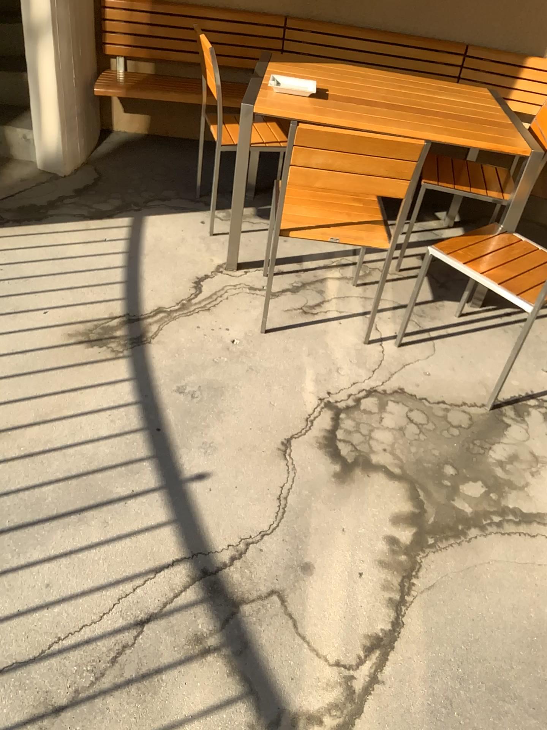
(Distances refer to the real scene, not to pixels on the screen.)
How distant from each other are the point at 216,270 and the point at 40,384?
40.6 inches

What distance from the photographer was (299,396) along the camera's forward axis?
2.22 m

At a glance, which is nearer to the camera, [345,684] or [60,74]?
[345,684]

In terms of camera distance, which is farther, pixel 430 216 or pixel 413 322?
pixel 430 216

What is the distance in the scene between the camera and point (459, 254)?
90.0 inches

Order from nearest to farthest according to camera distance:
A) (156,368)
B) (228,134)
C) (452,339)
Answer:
(156,368)
(452,339)
(228,134)

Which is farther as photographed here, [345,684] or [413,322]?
[413,322]

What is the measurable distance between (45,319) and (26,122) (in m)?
1.91

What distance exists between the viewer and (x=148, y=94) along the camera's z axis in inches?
143

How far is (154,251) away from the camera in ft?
9.45

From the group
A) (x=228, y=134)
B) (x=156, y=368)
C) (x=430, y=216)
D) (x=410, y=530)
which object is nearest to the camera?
(x=410, y=530)

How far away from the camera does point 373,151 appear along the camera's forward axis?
1.98m

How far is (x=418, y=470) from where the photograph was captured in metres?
2.01

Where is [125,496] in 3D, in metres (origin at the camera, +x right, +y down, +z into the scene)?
(-0.44, 0.39, 1.78)

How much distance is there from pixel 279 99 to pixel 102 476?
1638mm

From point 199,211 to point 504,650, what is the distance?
250 cm

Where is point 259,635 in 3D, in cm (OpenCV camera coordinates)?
(-4, 67, 150)

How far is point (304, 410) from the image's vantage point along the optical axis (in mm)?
2164

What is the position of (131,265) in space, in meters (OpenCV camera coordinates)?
(-0.65, -0.44, 2.75)

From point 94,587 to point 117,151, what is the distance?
2897 mm

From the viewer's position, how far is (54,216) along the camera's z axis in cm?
301

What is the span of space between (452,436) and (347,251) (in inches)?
51.8

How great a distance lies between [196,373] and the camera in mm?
2234
